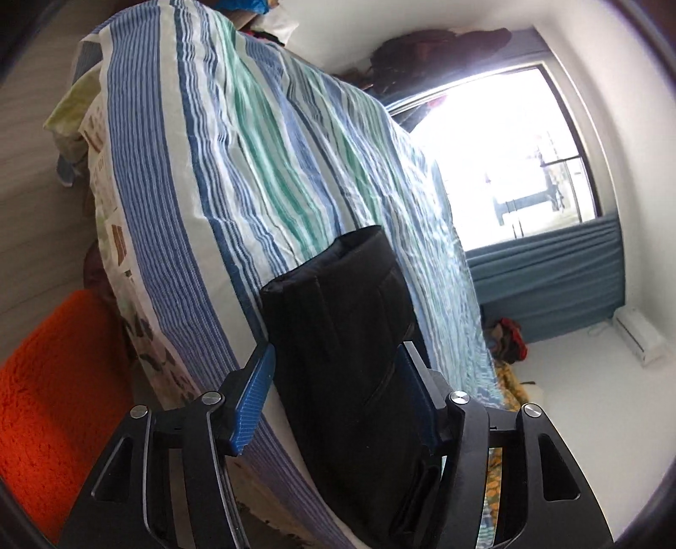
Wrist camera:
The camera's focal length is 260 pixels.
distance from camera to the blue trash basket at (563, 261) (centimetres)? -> This photo doesn't show any blue trash basket.
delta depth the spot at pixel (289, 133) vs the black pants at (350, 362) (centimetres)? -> 7.5 cm farther.
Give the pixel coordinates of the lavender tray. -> The camera can't see the lavender tray from here.
